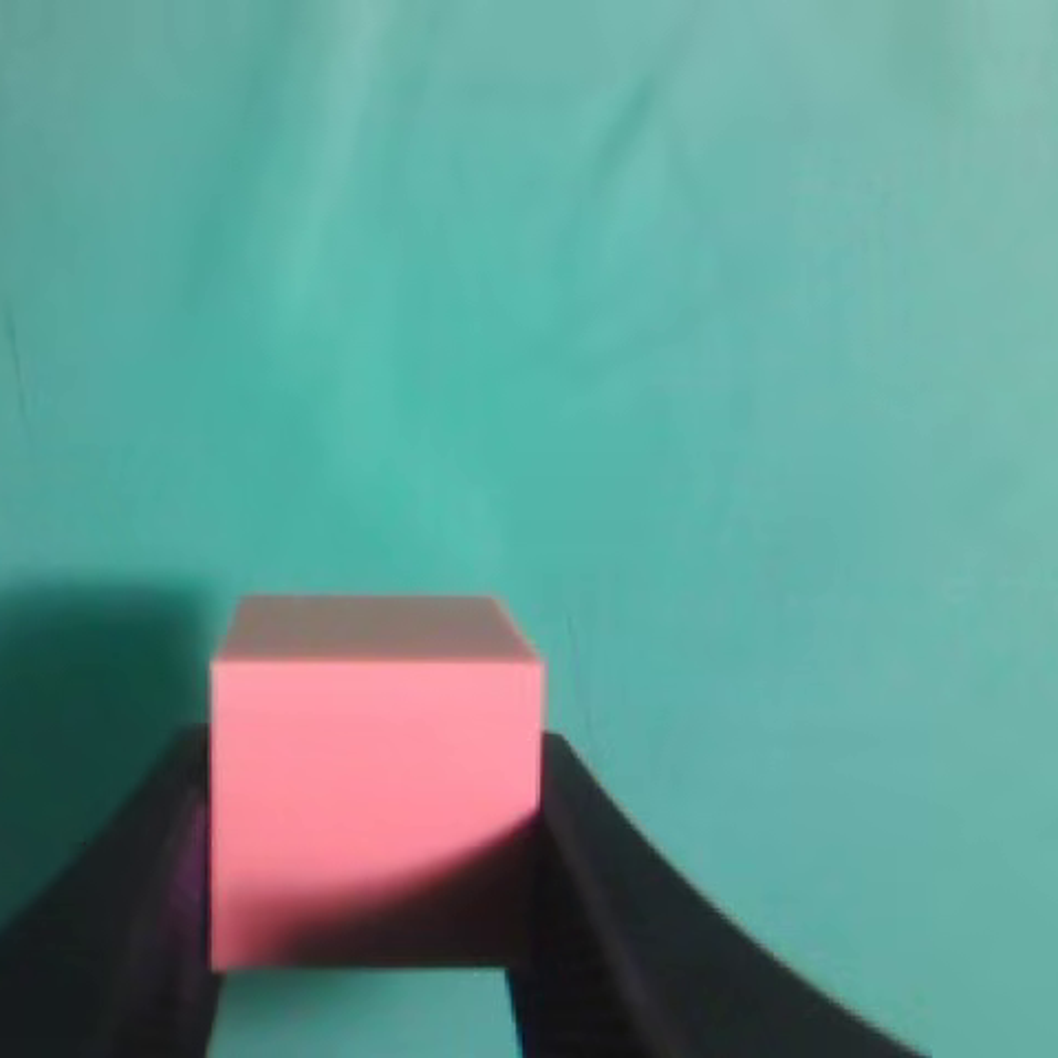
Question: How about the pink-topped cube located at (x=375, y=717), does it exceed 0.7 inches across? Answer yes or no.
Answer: Yes

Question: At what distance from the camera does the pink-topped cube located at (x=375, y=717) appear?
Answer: 9.9 centimetres

